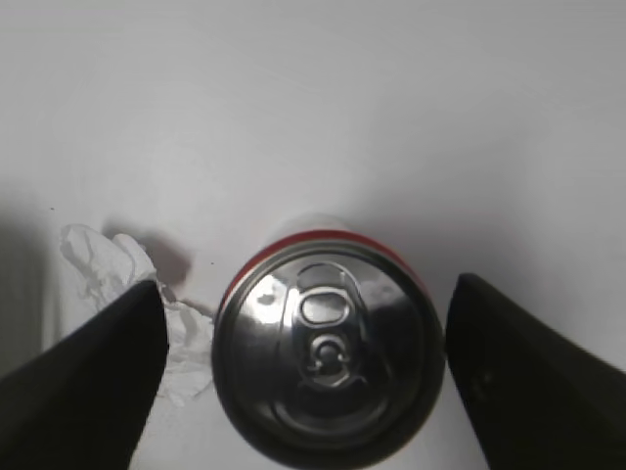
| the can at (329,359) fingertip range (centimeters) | 1.5 |
